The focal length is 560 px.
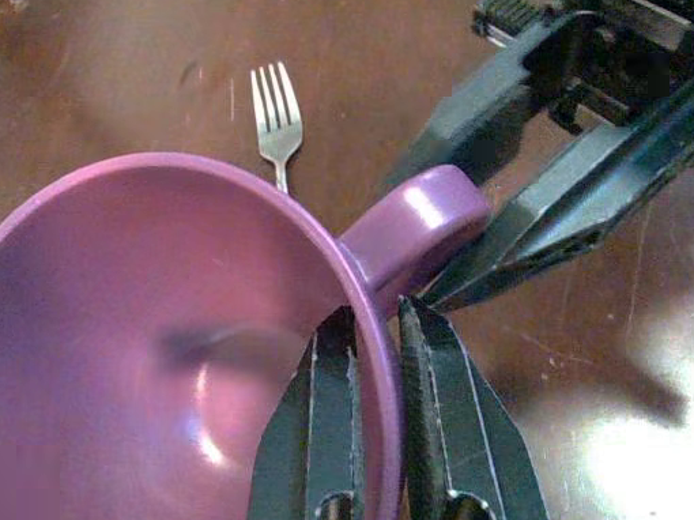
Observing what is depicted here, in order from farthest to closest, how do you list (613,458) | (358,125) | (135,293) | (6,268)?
(358,125) → (613,458) → (135,293) → (6,268)

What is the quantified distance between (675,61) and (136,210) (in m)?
0.123

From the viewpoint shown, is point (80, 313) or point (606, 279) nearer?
point (80, 313)

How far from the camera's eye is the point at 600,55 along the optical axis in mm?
143

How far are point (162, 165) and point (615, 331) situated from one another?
0.562ft

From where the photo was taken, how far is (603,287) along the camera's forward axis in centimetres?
21.1

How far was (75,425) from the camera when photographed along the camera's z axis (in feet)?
0.433

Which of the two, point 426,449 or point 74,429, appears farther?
point 74,429

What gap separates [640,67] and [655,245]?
97mm

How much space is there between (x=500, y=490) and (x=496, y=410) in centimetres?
1.2

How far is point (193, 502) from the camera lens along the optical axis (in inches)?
5.64

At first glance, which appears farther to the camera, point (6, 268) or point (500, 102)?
point (500, 102)

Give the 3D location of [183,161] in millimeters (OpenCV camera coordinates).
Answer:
(-28, -17, 96)

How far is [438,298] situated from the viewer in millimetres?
123

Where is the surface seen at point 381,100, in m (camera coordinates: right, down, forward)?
(0.018, -0.084, 0.291)

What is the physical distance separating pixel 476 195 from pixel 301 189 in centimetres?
18.2

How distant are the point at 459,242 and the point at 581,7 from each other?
0.071 m

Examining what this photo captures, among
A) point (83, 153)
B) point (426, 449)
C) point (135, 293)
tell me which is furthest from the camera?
point (83, 153)

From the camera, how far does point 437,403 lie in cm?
7.8

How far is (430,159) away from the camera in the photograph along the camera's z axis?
13.3 centimetres

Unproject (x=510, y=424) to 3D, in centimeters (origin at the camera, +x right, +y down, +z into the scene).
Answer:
(2.2, 2.2, 7.6)

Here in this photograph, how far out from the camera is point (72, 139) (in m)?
0.358

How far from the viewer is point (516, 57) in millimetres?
140
